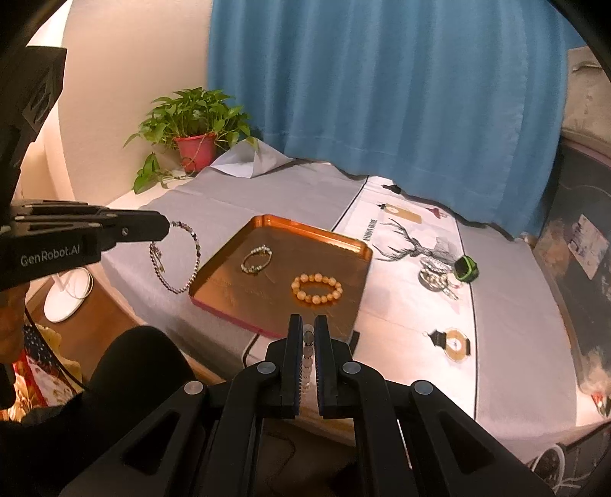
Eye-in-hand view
Estimate depth: the tray near (313, 229). Give it in millimeters. Tell me briefly. 479 mm or so.
Estimate depth: the spot at pixel (332, 297). Give it in millimeters. Tell me briefly. 349 mm or so.
Estimate depth: the spot at pixel (363, 223). Give it in millimeters. Tell me briefly. 544 mm or so.
Estimate depth: the spot at pixel (414, 70). Give it in millimeters. Tell me briefly. 485 mm or so.
Estimate depth: the spot at pixel (438, 96). Give it in millimeters. Tell me briefly. 456 mm or so.
Estimate depth: the spot at pixel (404, 81). Give it in millimeters. Tell me briefly. 524 mm or so.
Camera-wise, the spot at pixel (178, 297) or the spot at pixel (343, 384), which is closer? Tell me briefly. The spot at pixel (343, 384).
Let me check the distance from the spot at pixel (414, 70) to the tray near (313, 229). Give it in millimeters. Tell me briefly. ~598 mm
